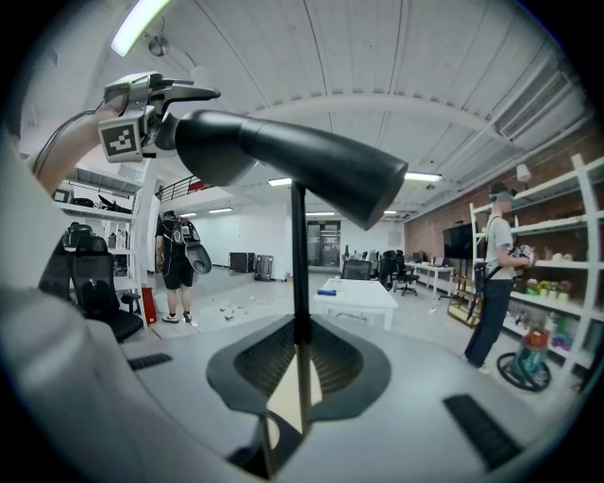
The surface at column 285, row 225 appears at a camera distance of 457 cm.
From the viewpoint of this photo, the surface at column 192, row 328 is 145 cm away.
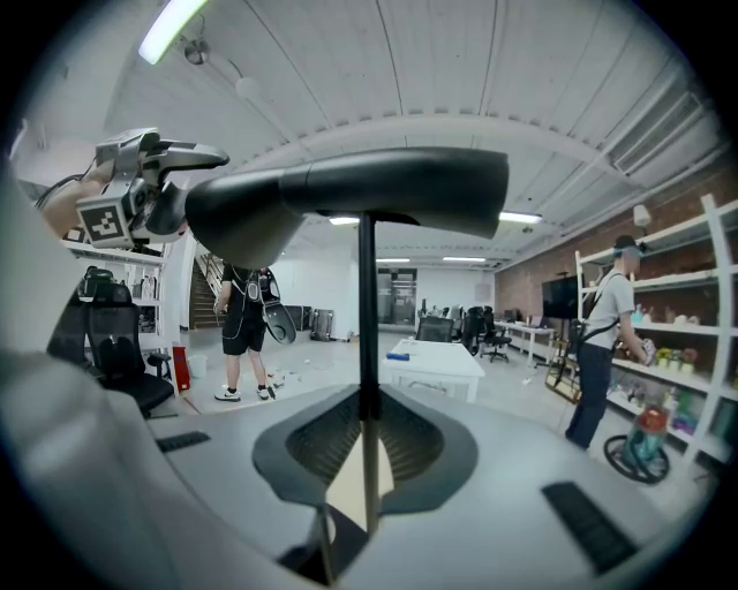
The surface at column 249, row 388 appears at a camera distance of 171 cm.
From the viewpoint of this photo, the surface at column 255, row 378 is 199 cm away.
